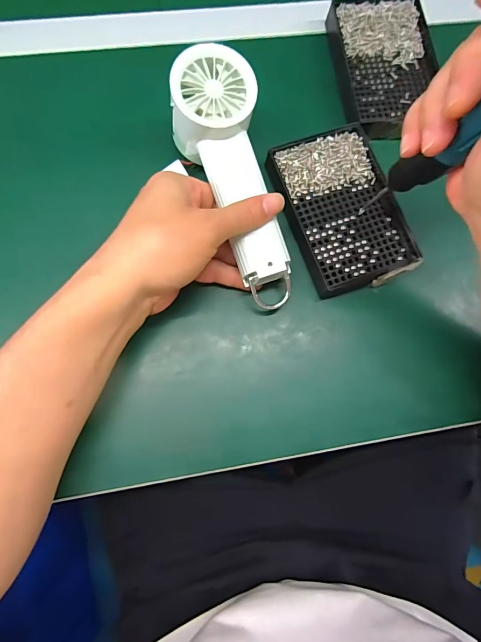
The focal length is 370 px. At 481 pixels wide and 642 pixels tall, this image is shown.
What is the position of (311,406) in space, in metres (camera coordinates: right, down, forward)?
(0.059, 0.071, 0.304)

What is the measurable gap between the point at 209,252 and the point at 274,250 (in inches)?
2.31

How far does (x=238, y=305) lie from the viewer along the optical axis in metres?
0.31

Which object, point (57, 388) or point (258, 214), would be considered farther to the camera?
point (258, 214)

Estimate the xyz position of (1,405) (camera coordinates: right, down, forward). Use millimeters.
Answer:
(-139, 49, 212)

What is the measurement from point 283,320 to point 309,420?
0.09 meters

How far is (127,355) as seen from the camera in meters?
0.29

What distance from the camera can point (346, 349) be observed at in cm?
32.0

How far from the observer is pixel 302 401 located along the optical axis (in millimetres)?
303

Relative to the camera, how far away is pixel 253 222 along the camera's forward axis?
264mm

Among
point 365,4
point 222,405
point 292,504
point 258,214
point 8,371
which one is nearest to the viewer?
point 8,371

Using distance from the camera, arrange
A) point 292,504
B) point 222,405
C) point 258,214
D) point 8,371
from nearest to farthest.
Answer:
point 8,371, point 258,214, point 222,405, point 292,504

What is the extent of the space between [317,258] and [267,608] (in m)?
0.31

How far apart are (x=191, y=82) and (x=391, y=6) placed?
9.39 inches

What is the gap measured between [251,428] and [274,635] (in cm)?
17.0

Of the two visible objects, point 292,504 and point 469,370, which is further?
point 292,504

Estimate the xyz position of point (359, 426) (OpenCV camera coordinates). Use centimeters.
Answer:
(10.1, 8.9, 30.9)

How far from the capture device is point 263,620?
308 millimetres

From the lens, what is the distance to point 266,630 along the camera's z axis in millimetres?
301

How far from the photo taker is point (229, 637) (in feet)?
0.95

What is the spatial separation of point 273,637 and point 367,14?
56.1 cm

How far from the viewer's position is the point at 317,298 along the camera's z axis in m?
0.32

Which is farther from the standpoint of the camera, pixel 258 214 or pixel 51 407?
pixel 258 214
